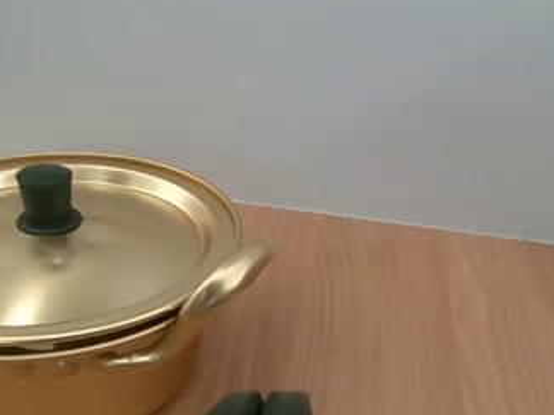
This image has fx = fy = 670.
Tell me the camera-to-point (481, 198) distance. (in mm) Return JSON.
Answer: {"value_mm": 482}
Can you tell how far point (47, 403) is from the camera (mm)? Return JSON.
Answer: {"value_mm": 278}
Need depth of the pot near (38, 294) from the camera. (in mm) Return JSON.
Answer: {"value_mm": 275}
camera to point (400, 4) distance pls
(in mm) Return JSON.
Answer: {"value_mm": 434}
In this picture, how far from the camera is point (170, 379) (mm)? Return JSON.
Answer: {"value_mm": 312}
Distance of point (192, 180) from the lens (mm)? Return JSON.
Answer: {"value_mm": 362}
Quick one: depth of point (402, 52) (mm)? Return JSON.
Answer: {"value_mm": 448}
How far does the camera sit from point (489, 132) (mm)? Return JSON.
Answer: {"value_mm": 459}
